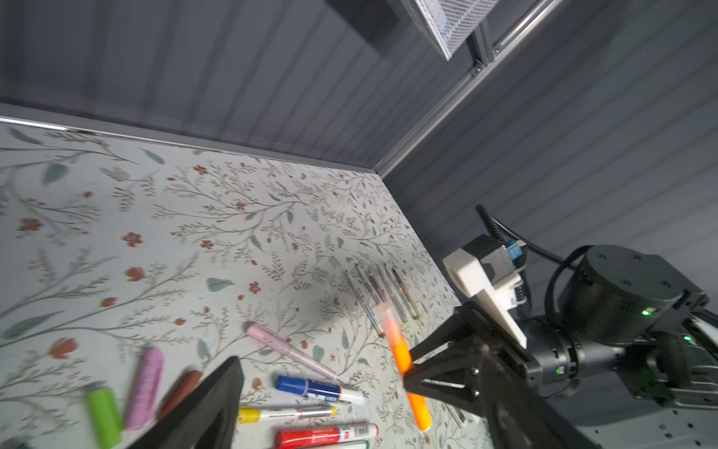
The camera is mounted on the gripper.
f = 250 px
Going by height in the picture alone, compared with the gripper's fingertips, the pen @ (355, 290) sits higher.
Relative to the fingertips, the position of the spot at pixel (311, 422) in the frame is lower.
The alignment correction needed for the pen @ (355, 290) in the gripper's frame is 0.3 centimetres left and 23.4 centimetres down.
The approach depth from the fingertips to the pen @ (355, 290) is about 31.7 centimetres.
